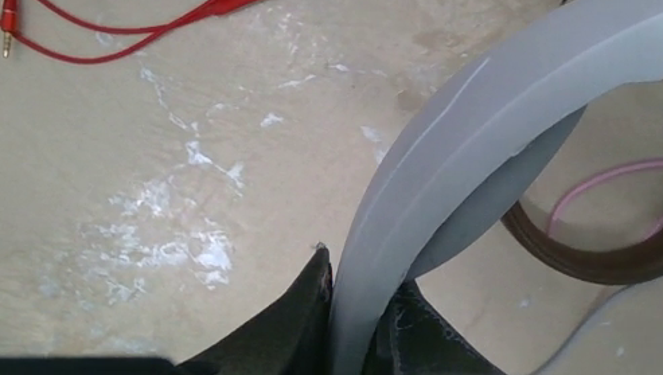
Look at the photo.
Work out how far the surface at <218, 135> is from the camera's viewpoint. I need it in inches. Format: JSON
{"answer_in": 13.8}

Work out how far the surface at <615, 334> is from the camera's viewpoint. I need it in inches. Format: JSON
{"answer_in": 13.9}

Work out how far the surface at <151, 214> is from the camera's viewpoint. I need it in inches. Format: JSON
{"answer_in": 14.2}

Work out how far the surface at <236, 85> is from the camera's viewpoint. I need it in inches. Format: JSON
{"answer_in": 13.6}

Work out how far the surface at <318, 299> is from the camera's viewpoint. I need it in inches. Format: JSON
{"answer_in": 4.2}

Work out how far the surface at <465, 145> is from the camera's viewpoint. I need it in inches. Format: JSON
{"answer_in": 3.3}

